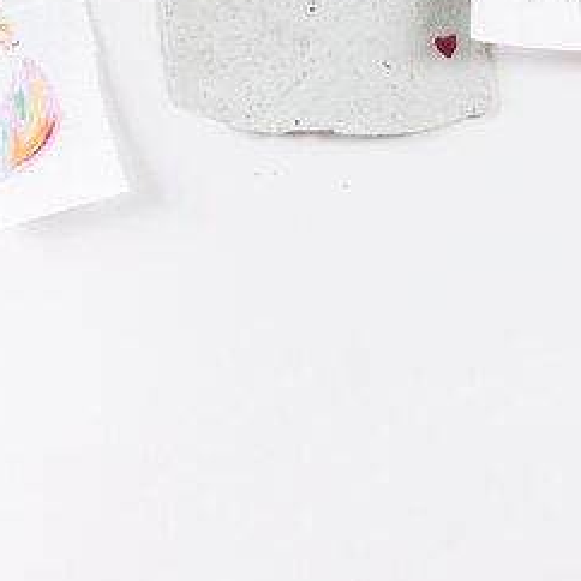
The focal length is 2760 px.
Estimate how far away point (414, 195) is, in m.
1.84
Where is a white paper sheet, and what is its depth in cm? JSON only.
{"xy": [37, 109], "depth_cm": 184.4}
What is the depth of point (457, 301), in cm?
184.9
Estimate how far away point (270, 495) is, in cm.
185.3
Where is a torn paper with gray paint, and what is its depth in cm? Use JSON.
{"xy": [322, 37], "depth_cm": 183.4}
